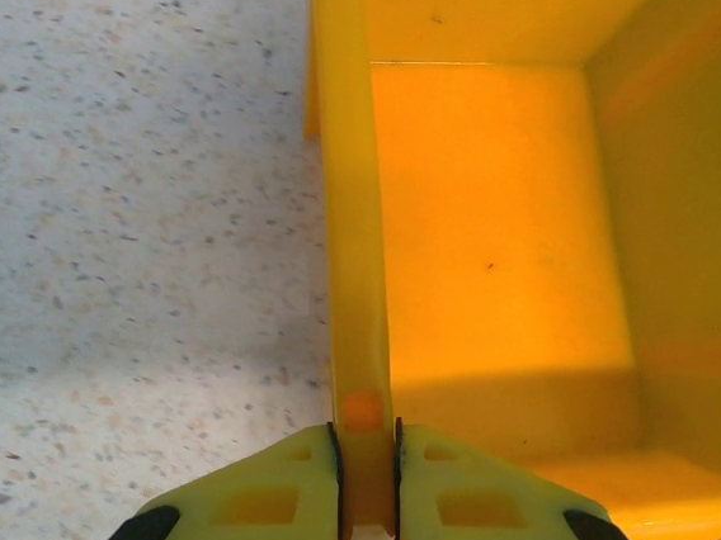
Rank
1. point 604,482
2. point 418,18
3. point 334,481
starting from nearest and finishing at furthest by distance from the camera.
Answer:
point 334,481, point 604,482, point 418,18

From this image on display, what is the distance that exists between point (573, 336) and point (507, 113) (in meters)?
0.084

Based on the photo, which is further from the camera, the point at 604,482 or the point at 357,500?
the point at 604,482

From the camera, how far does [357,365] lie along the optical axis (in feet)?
0.275

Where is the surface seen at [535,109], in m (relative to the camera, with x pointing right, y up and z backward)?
(0.065, 0.060, -0.183)

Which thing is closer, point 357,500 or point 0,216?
point 357,500

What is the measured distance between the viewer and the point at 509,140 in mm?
180

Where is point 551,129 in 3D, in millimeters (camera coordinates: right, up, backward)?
(71, 52, -182)

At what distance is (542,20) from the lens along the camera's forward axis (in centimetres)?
16.6

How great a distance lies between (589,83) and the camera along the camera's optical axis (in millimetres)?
187

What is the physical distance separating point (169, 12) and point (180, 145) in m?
0.051

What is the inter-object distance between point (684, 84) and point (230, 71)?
0.485 ft

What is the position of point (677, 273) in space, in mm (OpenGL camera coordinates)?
(100, -1, -155)

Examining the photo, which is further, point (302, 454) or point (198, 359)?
point (198, 359)

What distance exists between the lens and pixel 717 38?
0.455 ft

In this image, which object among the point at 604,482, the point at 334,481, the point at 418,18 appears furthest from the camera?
the point at 418,18

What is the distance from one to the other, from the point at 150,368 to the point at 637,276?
0.165 metres

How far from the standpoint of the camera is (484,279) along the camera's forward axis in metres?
0.170

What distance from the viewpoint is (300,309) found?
0.162 metres

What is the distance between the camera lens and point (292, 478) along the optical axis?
70 millimetres

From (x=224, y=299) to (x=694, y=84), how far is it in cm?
15.9

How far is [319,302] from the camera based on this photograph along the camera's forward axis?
0.163 m

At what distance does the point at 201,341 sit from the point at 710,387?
0.156 m
